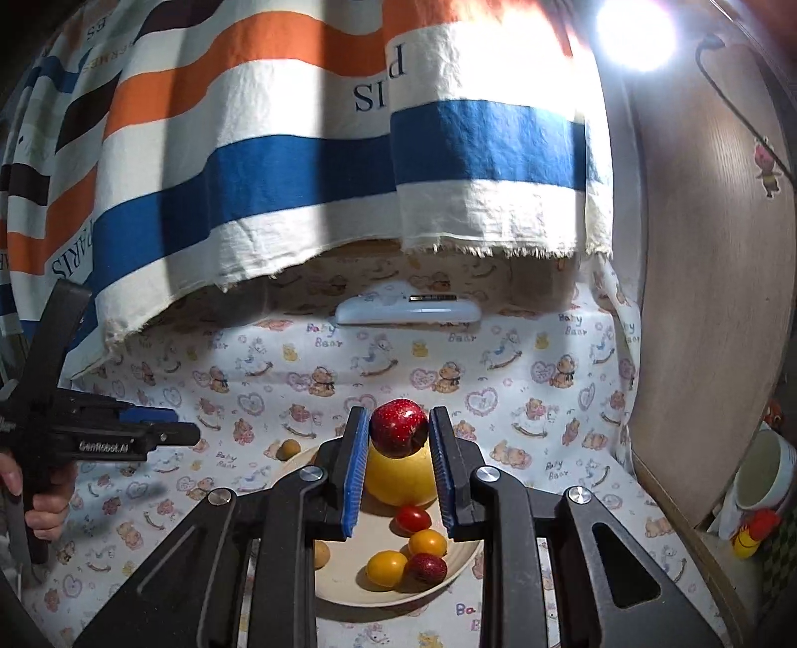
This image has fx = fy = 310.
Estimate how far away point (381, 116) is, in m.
0.259
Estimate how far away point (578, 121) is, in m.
0.176
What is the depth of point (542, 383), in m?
0.305
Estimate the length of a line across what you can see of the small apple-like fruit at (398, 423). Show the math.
Real size ≈ 2.5 cm
Edges: (397, 399), (400, 458)
Size in the image = √((400 - 397)² + (458 - 399)²) = 59 px
